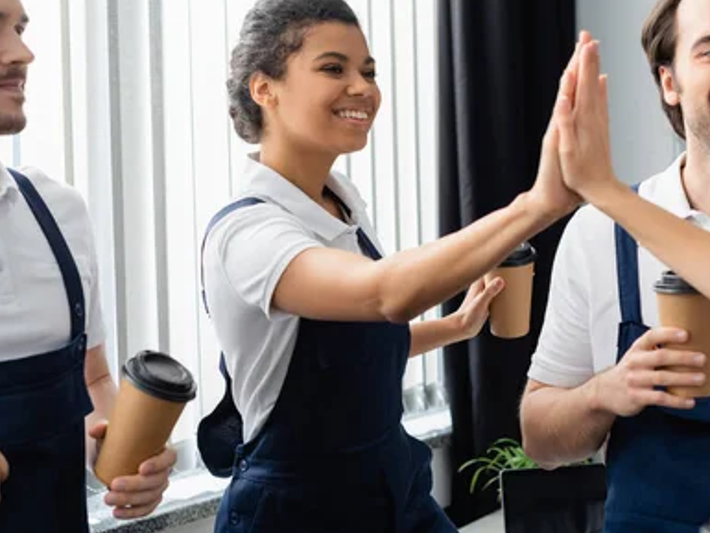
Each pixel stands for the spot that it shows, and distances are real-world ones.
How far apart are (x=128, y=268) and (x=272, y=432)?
89 centimetres

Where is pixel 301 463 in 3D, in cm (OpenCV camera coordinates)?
(-8, 31, 204)

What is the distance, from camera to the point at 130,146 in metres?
2.80

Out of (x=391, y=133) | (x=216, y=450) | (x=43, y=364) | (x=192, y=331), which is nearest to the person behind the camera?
(x=43, y=364)

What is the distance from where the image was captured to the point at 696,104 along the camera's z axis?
200cm

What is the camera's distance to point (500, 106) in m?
3.63

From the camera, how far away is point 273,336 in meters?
2.02

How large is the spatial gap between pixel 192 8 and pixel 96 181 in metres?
0.48

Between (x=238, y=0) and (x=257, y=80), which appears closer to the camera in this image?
(x=257, y=80)

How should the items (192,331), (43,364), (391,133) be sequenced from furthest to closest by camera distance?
(391,133) → (192,331) → (43,364)

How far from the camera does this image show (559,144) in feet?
5.38

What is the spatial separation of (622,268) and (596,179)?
370 mm

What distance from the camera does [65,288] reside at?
6.47ft

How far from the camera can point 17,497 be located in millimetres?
1841

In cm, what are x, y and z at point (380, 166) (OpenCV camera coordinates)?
(7, -28, 359)

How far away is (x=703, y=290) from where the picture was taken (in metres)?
1.49

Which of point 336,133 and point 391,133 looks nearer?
point 336,133

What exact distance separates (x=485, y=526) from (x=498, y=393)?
40 centimetres

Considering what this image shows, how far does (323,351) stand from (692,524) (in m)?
0.63

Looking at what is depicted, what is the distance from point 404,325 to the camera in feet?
7.24

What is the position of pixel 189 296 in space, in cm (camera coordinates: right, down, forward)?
(-38, 7, 295)

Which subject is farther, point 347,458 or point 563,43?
point 563,43

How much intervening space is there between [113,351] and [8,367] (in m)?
0.93
